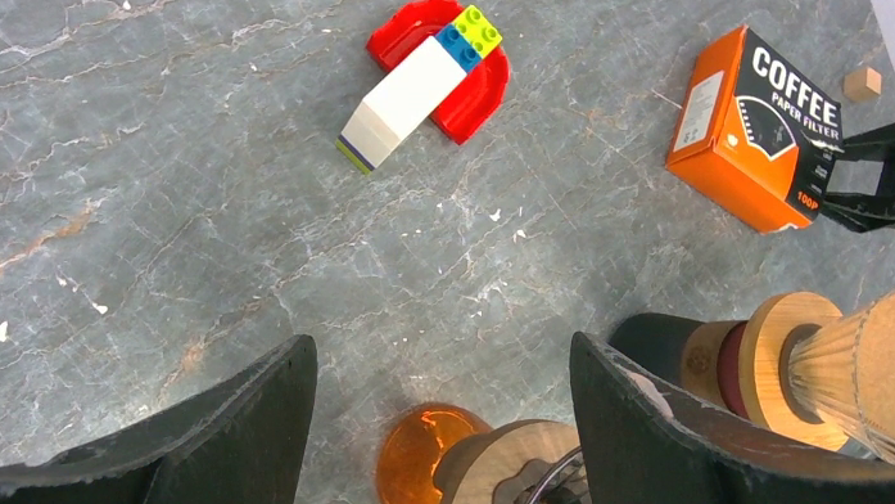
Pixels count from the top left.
Set the gripper width for the orange box: how wide is it? Report lengths in centimetres. Just the number. -> 15.1
The round wooden disc at pixel 792,310 or the orange box: which one is farther away from the camera? -> orange box
